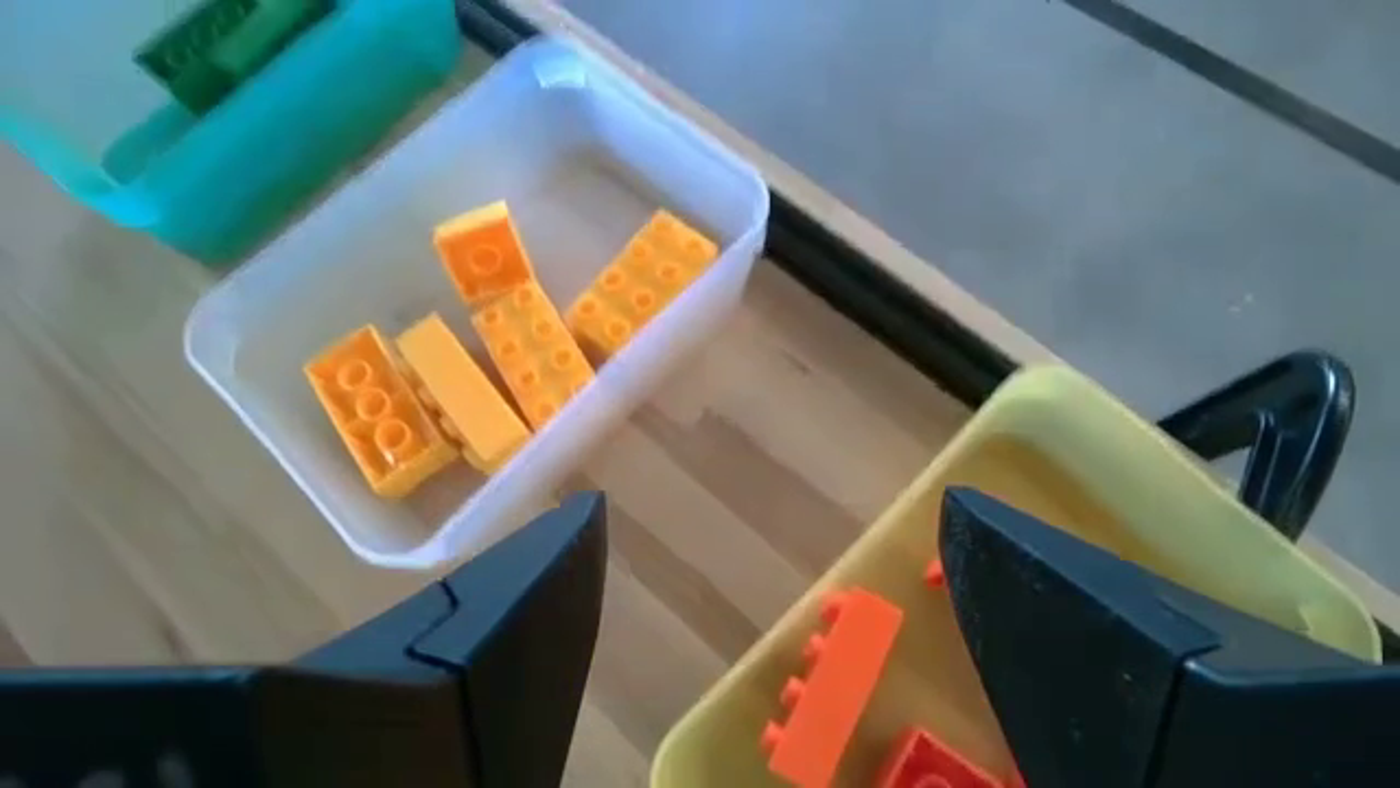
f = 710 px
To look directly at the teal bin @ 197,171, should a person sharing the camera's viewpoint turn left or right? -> Left.
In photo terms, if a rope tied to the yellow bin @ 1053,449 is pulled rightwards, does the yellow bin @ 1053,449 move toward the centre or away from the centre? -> Away from the centre.
